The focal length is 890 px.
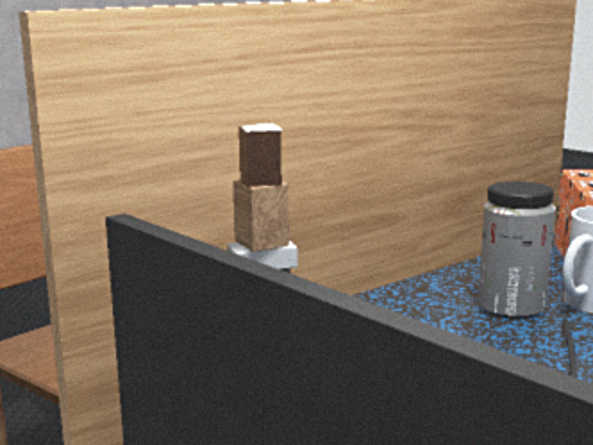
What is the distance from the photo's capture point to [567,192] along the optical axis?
1.126 meters

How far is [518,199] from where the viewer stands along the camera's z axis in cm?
89.4

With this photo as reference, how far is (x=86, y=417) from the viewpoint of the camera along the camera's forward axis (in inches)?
37.73

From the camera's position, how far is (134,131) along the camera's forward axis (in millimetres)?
933

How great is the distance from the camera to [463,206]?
4.315 ft

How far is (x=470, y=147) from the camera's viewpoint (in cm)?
129.8

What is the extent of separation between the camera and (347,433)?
0.581 m

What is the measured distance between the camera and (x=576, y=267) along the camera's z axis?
95.2 cm
